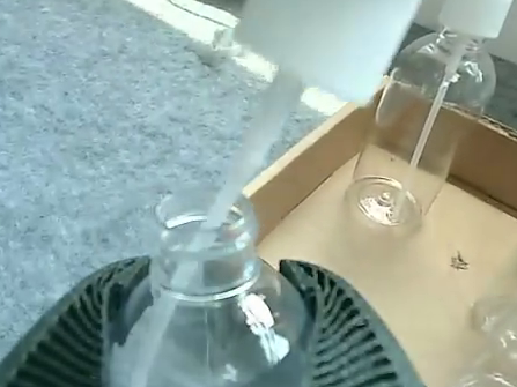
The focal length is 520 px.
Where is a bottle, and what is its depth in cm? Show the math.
Pixel: (208, 367)
Endpoints: (120, 317), (307, 317)
Apparent size = 307 - 120 = 187 px
Actual size ~ 3.7 cm
Depth = focal length * actual size / apparent size = 520 * 3.7 / 187 = 10.3 cm
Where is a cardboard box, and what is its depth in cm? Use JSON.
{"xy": [504, 177], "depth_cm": 27.5}
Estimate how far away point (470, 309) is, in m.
0.23
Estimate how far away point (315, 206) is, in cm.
26.5
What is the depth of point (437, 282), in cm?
24.0
